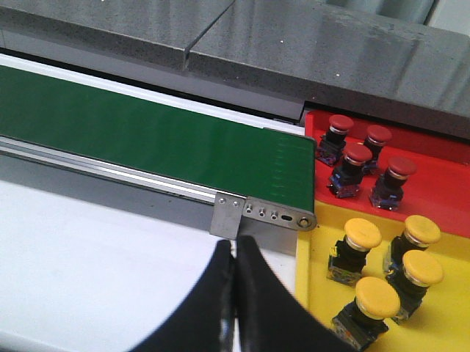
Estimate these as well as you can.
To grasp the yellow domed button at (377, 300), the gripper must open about 0.036 m.
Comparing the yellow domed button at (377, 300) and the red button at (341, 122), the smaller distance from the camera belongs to the yellow domed button.
